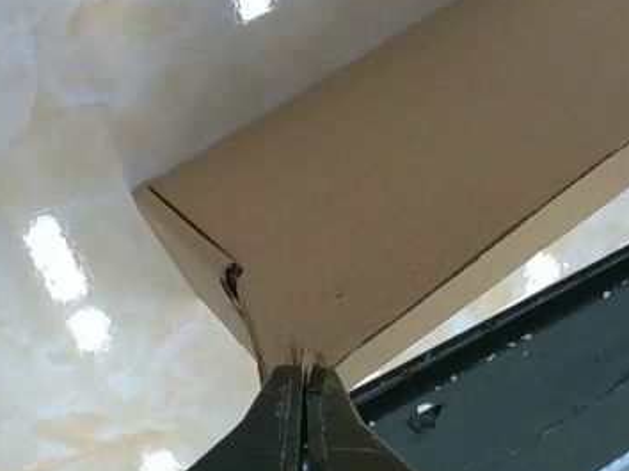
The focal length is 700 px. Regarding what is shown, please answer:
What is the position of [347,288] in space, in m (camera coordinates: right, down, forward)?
(0.007, 0.012, 0.149)

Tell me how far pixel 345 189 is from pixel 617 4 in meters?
0.108

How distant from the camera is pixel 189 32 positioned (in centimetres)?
23.4

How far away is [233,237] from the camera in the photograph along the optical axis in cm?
18.4

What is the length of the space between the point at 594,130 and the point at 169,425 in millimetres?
191

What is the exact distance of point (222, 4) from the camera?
9.31 inches

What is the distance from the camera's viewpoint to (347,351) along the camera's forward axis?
13.2cm

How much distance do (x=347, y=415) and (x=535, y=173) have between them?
0.265ft

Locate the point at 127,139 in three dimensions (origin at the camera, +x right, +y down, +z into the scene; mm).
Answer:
(-63, -32, 234)

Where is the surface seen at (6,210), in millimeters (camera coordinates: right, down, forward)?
(-99, -8, 223)

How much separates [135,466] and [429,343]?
0.142 meters

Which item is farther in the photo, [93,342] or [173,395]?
[173,395]

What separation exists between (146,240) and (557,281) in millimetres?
209

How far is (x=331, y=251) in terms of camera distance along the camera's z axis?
0.163 m

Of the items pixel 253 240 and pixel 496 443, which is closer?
pixel 253 240

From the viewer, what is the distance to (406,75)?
9.22 inches

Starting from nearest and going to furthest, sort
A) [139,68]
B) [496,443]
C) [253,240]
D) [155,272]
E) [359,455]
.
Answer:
[359,455]
[253,240]
[139,68]
[155,272]
[496,443]

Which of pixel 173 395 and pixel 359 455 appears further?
pixel 173 395

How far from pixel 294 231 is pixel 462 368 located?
190mm

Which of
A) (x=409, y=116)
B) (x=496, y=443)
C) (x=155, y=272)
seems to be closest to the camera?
(x=409, y=116)

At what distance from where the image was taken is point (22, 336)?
0.236 metres

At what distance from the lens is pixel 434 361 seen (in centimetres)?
32.9

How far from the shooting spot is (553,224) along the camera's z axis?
1.044 feet
